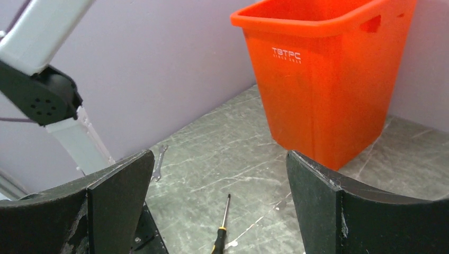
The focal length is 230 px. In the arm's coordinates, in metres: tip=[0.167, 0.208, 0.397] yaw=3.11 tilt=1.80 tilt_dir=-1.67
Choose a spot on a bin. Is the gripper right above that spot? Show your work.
Bin: at (326, 44)
Spot straight below the gripper: below the image
Gap right in the image: about 0.151 m
Gap up in the image: about 0.255 m
Image right, in the arm's axes = (cos(yaw), sin(yaw)) = (cos(3.11), sin(3.11)) = (-1.000, 0.032)
Image up, in the arm's axes = (-sin(yaw), cos(yaw)) = (-0.032, -1.000)
Move = gap right * image right + gap up * image up = 0.151 * (-1.000, 0.032) + 0.255 * (-0.032, -1.000) = (-0.159, -0.250) m
Target = tip + move = (0.167, 0.208) + (-0.159, -0.250) = (0.008, -0.042) m
Length of the move = sqrt((-0.159)^2 + (-0.250)^2) = 0.296 m
Lined up (within 0.02 m)? 0.296 >= 0.02, so no
